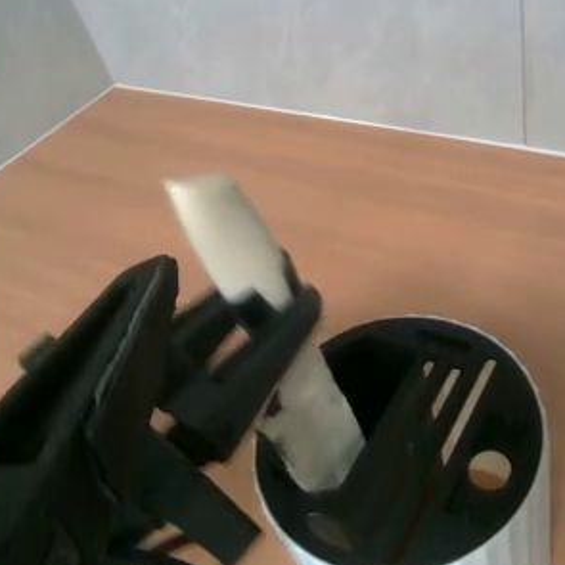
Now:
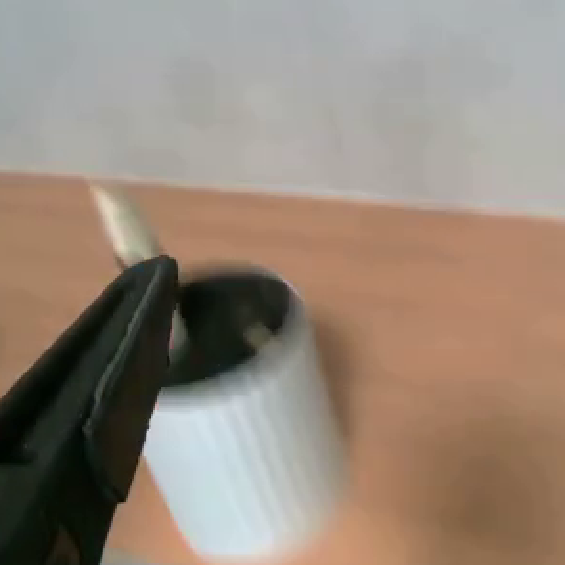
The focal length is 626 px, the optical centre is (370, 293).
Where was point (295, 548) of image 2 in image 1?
out of view
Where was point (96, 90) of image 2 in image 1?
[236, 4]
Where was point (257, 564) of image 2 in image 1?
out of view
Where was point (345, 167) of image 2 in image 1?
[539, 120]
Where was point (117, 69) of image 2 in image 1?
out of view
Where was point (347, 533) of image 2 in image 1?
out of view
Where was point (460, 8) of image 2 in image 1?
out of view
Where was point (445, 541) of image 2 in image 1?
out of view
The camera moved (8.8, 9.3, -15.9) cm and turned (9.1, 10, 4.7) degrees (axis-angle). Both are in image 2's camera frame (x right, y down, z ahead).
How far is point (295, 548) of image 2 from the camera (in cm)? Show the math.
In image 1: out of view, so can't triangulate
Depth by eye ≈ 50.1 cm
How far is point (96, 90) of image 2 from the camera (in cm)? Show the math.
In image 1: (236, 4)
Lens distortion: small
Corrected for the turn = (236, 4) rotated by (-9.1, -10, -4.7) degrees = (108, 121)
Parallax in y = 121 − 90 = 31 px
Pixels from centre = 121 − 293 = -172 px
Depth = (focal length × move down − pixels from centre × move ahead) / parallax = (626 × 9.3 − (-172) × (-15.9)) / 31 = (5821.8 − 2734.8) / 31 = 3087 / 31 = 99.6 cm
